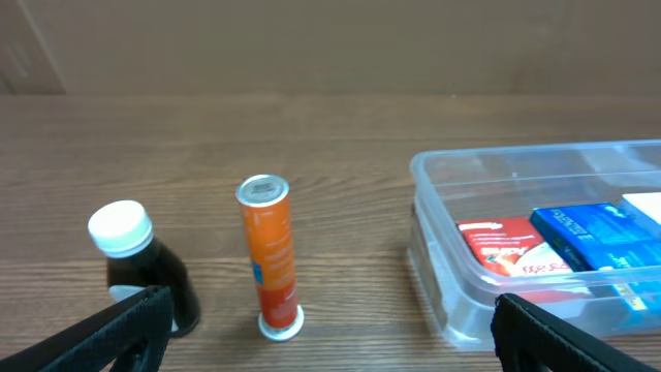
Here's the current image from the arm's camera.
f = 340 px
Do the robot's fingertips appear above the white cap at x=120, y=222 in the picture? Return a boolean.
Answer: false
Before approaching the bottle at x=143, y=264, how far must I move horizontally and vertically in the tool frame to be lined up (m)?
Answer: left 0.12, down 0.06
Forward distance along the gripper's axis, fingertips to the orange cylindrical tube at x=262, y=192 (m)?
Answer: 0.09
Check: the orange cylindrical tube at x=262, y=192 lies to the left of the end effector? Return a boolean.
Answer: true
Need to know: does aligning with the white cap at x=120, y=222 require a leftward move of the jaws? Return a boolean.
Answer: true
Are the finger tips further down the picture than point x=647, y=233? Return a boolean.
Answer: true
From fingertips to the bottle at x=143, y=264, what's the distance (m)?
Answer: 0.16
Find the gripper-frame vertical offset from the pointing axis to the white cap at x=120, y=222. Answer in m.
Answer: down 0.03
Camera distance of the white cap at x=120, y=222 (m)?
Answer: 0.19
